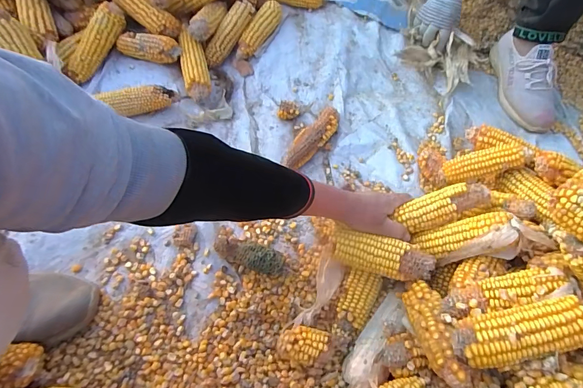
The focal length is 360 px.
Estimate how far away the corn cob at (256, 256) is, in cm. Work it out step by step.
Endpoints: (215, 247), (288, 267)
Physical span ~ 11.1 cm
Apparent span = sqrt((288 - 215)**2 + (267 - 247)**2) = 76 px
Distance = focal length * physical span / apparent span = 360 * 11.1 / 76 = 52.6 cm
